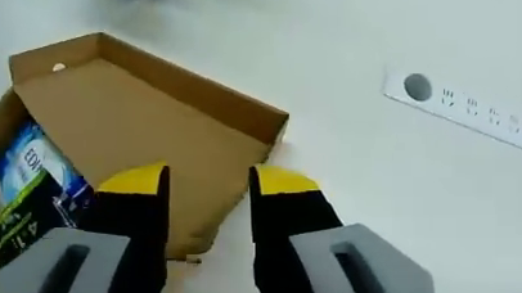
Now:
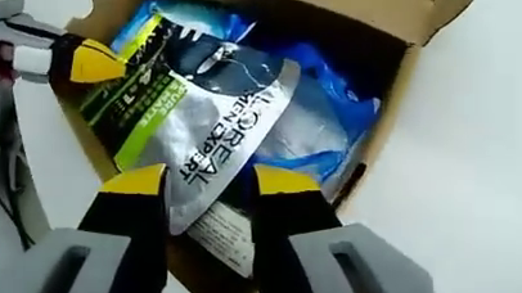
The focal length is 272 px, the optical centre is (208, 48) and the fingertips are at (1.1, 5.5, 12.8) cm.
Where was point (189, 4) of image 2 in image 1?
[51, 144]
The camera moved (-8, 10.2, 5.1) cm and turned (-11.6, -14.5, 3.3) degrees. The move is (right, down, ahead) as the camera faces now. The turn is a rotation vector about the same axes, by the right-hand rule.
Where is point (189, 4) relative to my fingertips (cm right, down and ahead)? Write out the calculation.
Same point in image 1: (51, 144)
Lens distortion: too large to triangulate
Depth by eye ~ 26.1 cm
Right of the camera = (x - centre x) * depth / focal length = (189 - 208) * 26.1 / 272 = -1.8 cm
Down from the camera = (y - centre y) * depth / focal length = (4 - 48) * 26.1 / 272 = -4.2 cm
From the fingertips = (right, down, depth) - fingertips = (-1.8, -4.2, 26.1) - (1.1, 5.5, 12.8) = (-2.9, -9.7, 13.3) cm
Between the fingers? no
